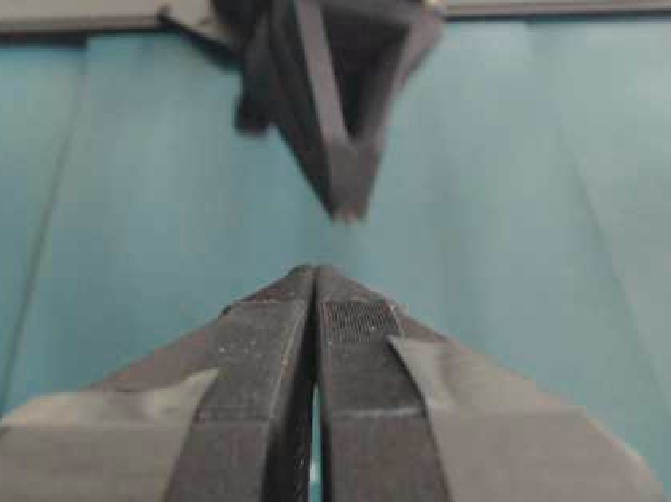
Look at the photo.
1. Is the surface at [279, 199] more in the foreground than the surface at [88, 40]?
yes
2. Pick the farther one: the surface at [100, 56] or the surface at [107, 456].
surface at [100, 56]
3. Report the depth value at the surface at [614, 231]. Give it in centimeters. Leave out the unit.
52.4
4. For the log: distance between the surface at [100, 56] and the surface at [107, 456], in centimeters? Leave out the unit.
63.7
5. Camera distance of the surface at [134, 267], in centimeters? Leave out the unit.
50.9
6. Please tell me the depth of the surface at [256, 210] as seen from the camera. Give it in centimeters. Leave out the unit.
54.2
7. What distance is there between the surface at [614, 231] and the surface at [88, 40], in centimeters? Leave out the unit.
38.0
